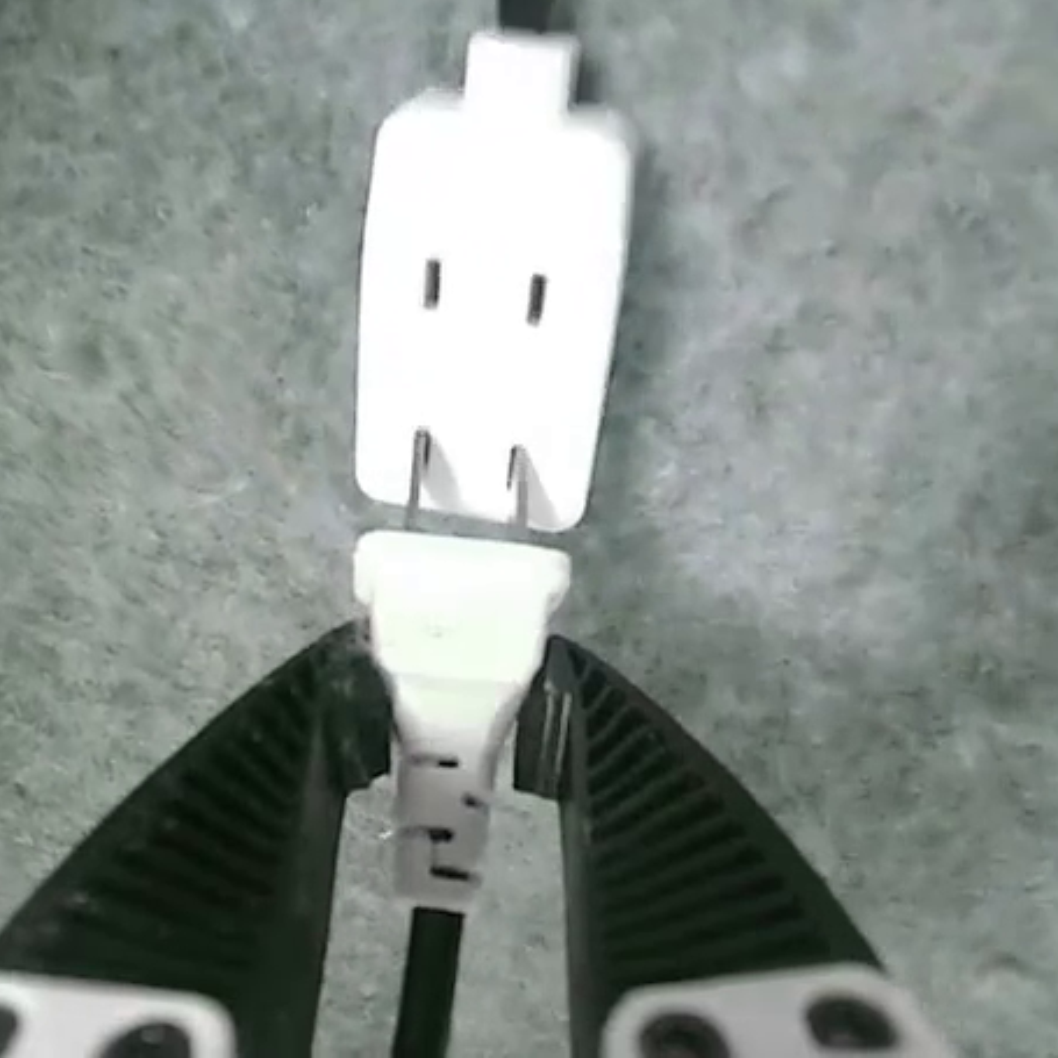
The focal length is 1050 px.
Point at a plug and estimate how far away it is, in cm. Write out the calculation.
Position in the image: (498, 203)
Opposite edges: (456, 513), (524, 36)
Size in the image = sqrt((524 - 456)^2 + (513 - 36)^2) = 482 px
Actual size: about 5.5 cm
Distance = focal length * actual size / size in the image = 1050 * 5.5 / 482 = 12.0 cm
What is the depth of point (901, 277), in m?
0.126
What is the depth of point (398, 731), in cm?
12.1
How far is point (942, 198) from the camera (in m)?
0.121
